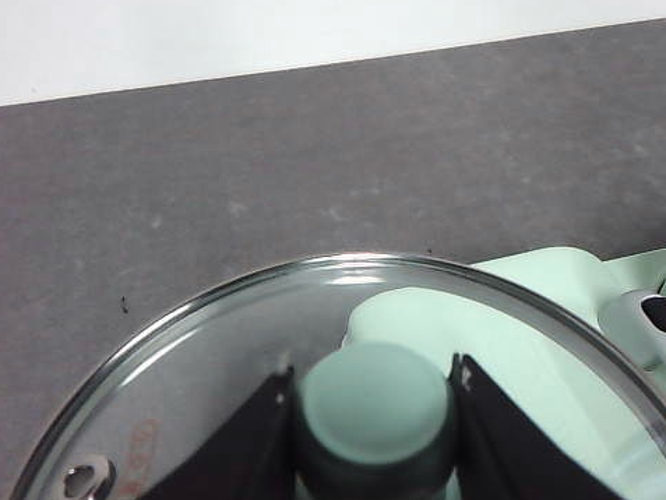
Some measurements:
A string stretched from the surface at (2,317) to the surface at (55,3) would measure two hundred ninety-six millimetres.
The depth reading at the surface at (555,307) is one hundred seventy-seven millimetres.
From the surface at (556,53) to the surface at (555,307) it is six hundred nine millimetres.
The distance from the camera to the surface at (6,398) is four hundred twenty-two millimetres.
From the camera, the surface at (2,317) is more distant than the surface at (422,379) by three hundred fifty-five millimetres.
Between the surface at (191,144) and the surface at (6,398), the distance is two hundred seventy-three millimetres.
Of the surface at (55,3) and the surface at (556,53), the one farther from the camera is the surface at (556,53).
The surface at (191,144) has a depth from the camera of six hundred millimetres.
